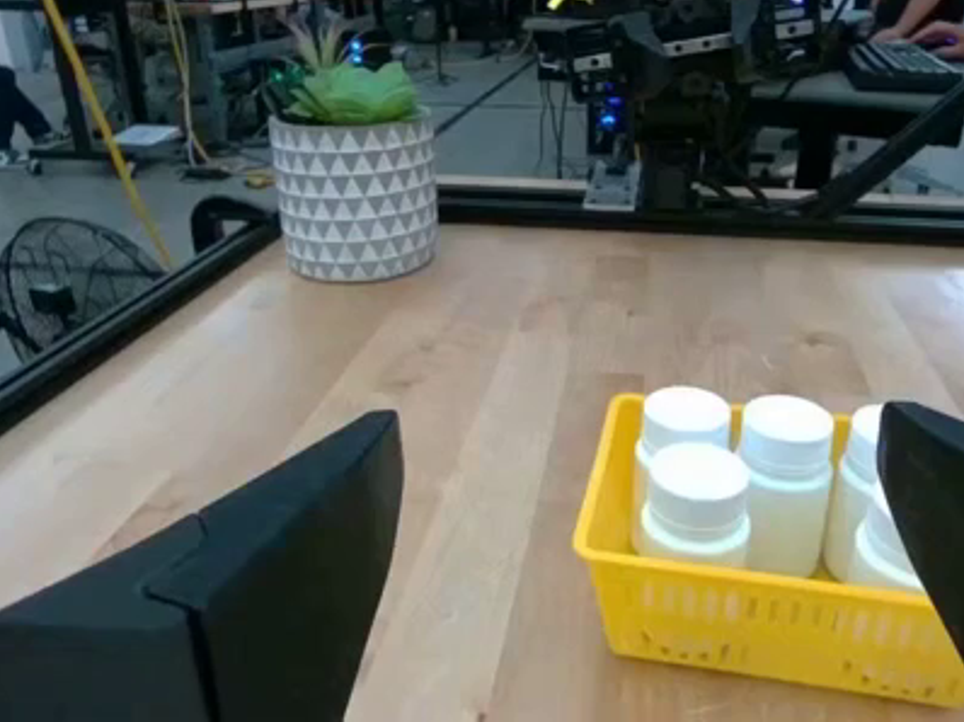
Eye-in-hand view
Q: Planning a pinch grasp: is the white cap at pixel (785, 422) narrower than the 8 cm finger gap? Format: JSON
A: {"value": true}
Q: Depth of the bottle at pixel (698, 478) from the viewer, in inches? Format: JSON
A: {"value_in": 11.1}
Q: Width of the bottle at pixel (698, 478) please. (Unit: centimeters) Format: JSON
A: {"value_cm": 3.4}
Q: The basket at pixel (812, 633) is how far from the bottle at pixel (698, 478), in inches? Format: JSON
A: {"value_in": 2.6}
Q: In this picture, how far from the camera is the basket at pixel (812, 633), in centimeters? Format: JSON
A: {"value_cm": 27.1}
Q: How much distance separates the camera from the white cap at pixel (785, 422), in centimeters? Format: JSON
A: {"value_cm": 31.7}
